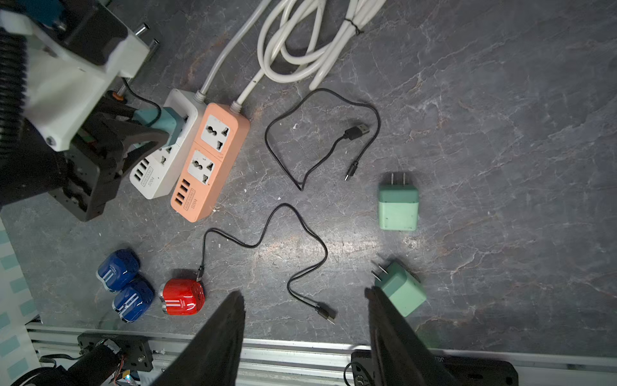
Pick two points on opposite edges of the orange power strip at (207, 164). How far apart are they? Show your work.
True size ≈ 15.9 cm
Edges: (185, 217), (230, 111)
Apparent size = √((230 - 185)² + (217 - 111)²) = 115 px
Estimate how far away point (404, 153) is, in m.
0.255
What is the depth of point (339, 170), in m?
0.278
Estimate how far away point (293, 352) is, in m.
0.348
